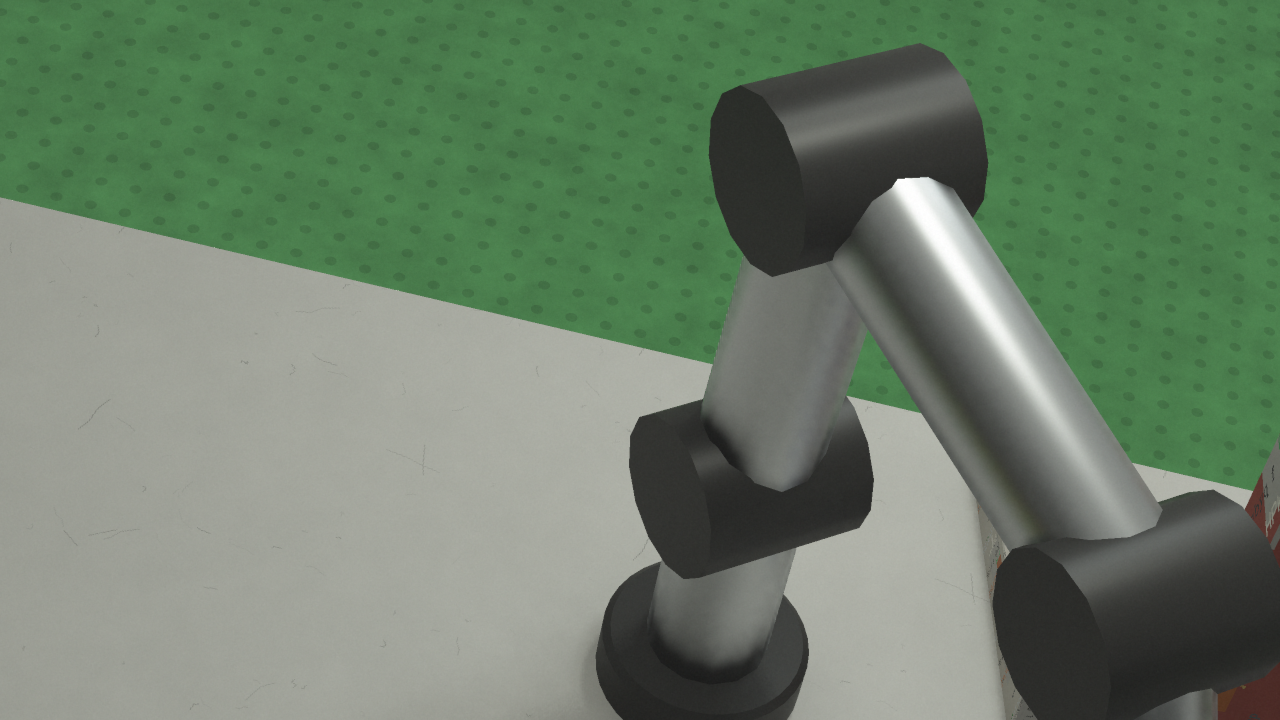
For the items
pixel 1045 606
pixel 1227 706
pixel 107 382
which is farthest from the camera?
pixel 107 382

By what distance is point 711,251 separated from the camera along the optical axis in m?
2.969

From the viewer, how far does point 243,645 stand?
5.135 ft

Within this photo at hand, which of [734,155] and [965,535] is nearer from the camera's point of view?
[734,155]

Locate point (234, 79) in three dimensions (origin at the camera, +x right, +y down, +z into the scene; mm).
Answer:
(-426, -295, 3041)

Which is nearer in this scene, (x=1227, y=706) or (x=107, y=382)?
(x=1227, y=706)

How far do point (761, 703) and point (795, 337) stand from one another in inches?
10.96

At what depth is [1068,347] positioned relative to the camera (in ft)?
9.678

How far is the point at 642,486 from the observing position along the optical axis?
4.860ft

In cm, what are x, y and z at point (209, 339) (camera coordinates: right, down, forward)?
(-25.5, -1.2, 171.2)

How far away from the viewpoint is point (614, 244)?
295.6 cm

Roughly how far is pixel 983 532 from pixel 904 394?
1.185 meters

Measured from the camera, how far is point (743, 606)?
4.929ft

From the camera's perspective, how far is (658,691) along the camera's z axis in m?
1.541

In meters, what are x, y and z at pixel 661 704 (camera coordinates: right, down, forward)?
(0.011, 0.183, 1.537)

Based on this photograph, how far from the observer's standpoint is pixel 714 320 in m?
2.903

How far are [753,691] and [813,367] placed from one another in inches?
10.12

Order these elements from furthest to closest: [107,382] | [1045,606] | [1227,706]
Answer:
1. [107,382]
2. [1227,706]
3. [1045,606]

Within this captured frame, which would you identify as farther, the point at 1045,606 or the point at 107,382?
the point at 107,382

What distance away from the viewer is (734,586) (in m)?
1.488

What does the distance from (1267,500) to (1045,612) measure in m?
0.246

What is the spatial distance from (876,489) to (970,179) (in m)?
0.450

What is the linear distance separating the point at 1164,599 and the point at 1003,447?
9.5cm
